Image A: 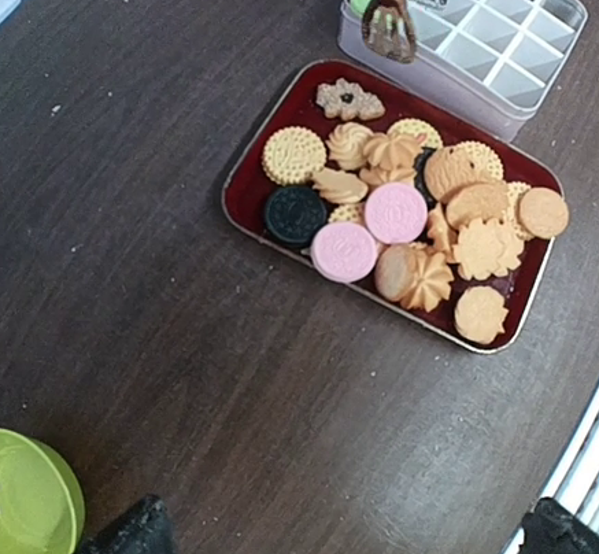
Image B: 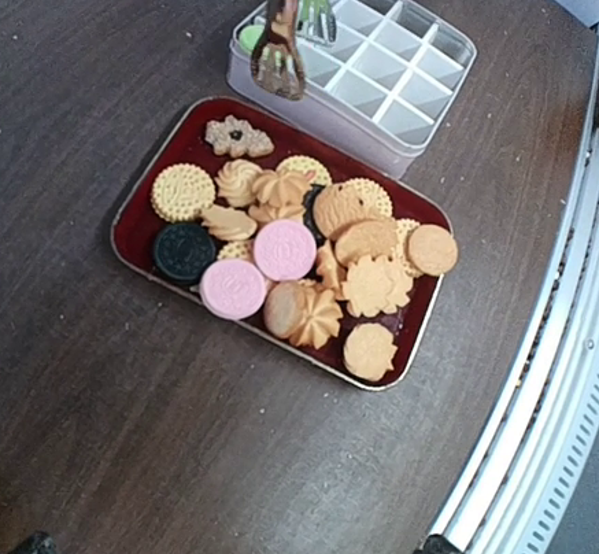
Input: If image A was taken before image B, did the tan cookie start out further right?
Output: yes
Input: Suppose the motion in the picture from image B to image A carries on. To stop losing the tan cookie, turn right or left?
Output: right
